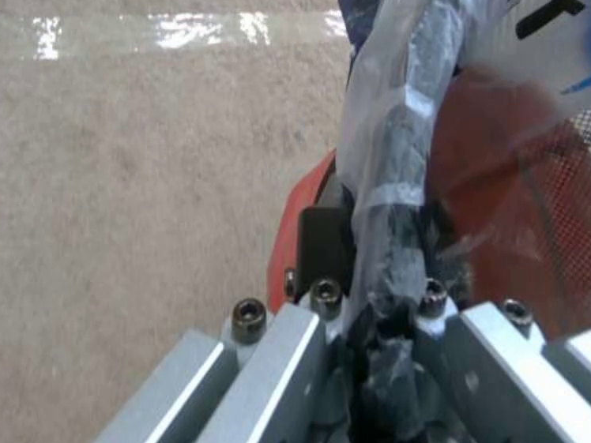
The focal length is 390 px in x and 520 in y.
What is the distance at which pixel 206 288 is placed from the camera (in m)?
0.430

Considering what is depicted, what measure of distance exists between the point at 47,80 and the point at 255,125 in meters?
0.232

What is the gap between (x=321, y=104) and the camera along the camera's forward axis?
0.536m

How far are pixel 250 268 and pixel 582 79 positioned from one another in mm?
351

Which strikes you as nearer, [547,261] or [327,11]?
[547,261]

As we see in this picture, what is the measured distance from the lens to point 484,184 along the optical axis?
0.662 ft

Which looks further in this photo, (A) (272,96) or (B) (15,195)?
(A) (272,96)

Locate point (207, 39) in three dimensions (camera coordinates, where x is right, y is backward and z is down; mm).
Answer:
(-115, -507, -180)

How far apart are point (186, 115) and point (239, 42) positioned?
112mm

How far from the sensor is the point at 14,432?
1.160ft

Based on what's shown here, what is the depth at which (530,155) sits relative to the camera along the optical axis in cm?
19.0

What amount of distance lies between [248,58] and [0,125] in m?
0.280

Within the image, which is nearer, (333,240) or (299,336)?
(299,336)

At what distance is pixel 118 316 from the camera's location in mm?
399

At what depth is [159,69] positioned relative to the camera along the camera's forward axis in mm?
477

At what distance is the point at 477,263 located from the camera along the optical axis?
0.677 feet

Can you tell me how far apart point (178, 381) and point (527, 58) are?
0.160 m

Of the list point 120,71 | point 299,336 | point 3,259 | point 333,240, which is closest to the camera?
point 299,336

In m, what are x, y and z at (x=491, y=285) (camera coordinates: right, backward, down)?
(0.105, -0.202, 0.026)

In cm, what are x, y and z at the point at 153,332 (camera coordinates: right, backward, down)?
(-14.3, -40.5, 8.4)

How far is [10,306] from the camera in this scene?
1.231ft

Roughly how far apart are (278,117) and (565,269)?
37.8 cm

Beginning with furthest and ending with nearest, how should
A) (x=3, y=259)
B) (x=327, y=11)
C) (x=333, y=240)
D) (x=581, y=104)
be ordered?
(x=327, y=11) → (x=3, y=259) → (x=581, y=104) → (x=333, y=240)
